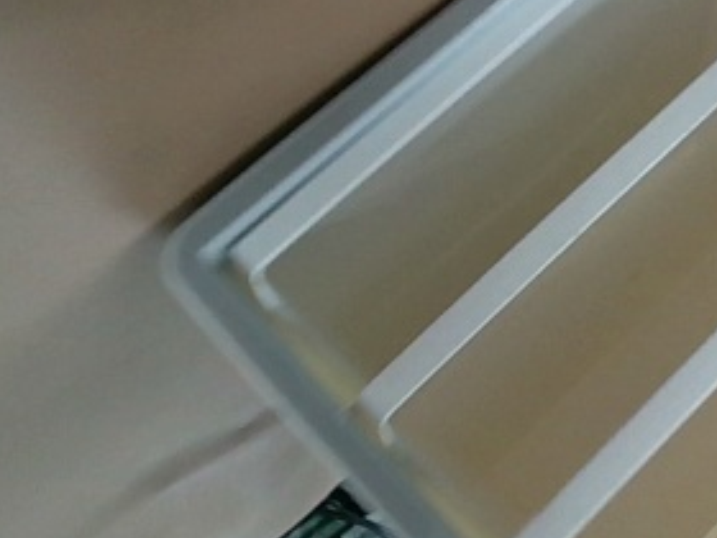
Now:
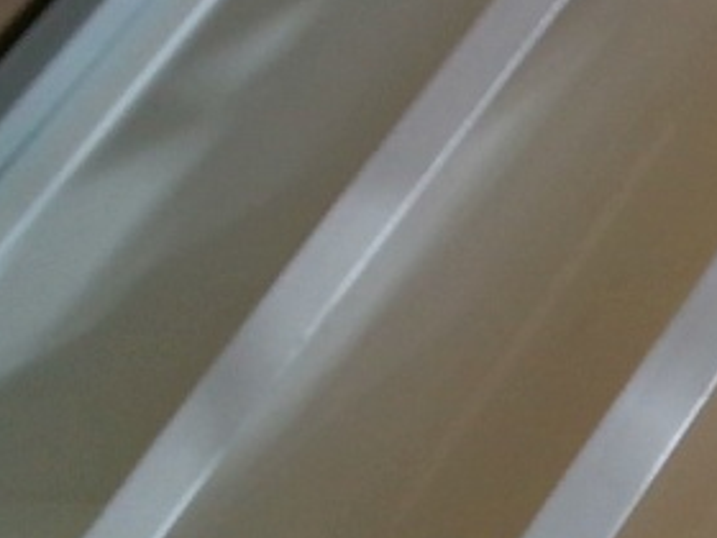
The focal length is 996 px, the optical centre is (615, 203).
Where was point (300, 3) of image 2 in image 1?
[564, 36]
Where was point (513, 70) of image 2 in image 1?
[709, 112]
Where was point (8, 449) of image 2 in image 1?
[325, 269]
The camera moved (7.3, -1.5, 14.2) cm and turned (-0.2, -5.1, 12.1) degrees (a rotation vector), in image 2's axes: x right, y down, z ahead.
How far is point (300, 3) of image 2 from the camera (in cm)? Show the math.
Match in image 1: (564, 36)
Lens distortion: small
Corrected for the turn = (564, 36) rotated by (0.2, 5.1, -12.1) degrees = (618, 38)
Parallax in x = 618 − 300 = 318 px
Pixels from centre = 618 − 615 = 3 px
Depth = (focal length × move right − pixels from centre × move ahead) / parallax = (996 × 7.3 − 3 × 14.2) / 318 = (7270.8 − 42.6) / 318 = 7228.2 / 318 = 22.7 cm
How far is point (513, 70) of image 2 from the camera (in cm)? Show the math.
Match in image 1: (709, 112)
Lens distortion: small
Corrected for the turn = (709, 112) rotated by (0.2, 5.1, -12.1) degrees = (777, 80)
Parallax in x = 777 − 513 = 264 px
Pixels from centre = 777 − 615 = 162 px
Depth = (focal length × move right − pixels from centre × move ahead) / parallax = (996 × 7.3 − 162 × 14.2) / 264 = (7270.8 − 2300.4) / 264 = 4970.4 / 264 = 18.8 cm
